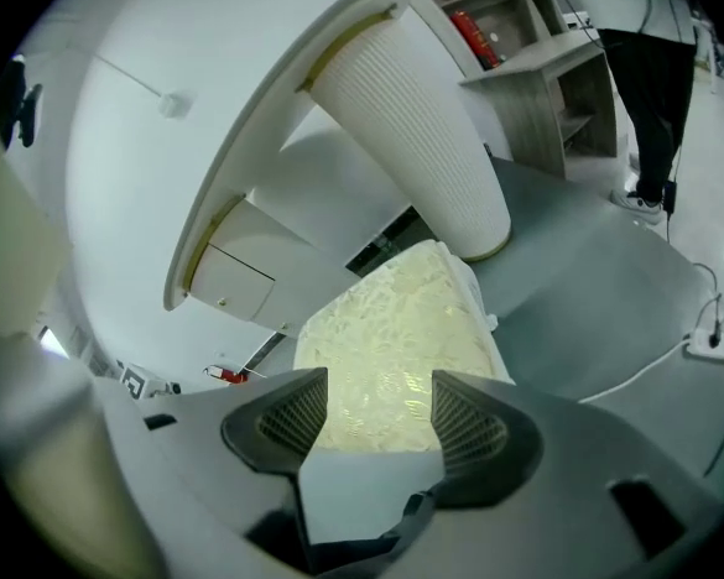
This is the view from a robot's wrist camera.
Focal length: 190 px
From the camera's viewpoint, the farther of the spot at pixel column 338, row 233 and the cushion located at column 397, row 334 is the spot at pixel column 338, row 233.
